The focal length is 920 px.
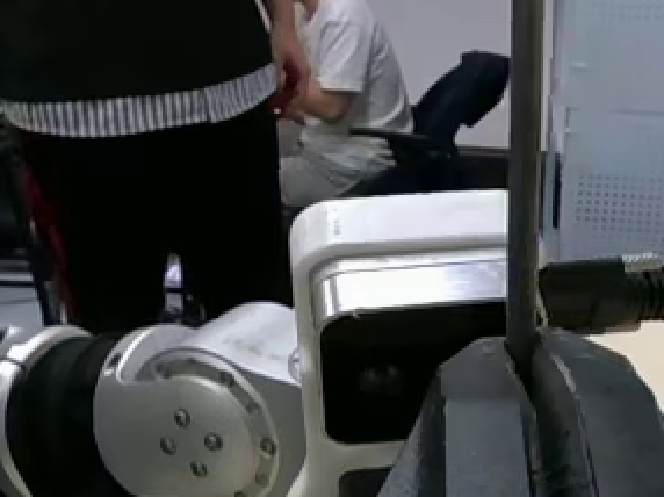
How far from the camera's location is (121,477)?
0.969 ft

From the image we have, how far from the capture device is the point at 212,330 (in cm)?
29.0

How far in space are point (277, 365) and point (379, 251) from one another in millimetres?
109

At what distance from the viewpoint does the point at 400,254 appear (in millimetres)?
174

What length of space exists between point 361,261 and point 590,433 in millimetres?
104

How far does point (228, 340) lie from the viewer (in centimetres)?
28.4

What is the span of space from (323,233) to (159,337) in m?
0.130

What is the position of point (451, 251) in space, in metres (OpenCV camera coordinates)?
(0.023, 0.001, 0.173)

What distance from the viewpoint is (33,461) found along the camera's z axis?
1.013 feet

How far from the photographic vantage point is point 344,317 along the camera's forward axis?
0.527ft

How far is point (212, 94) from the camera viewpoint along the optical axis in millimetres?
1101

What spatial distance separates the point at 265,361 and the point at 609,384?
8.03 inches

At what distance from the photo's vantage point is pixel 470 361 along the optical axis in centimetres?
8.5

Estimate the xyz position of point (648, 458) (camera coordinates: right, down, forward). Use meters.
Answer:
(0.025, 0.016, 0.068)

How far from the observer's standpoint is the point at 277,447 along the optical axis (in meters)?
0.272

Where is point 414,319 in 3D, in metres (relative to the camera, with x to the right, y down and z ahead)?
(0.015, 0.012, 0.160)
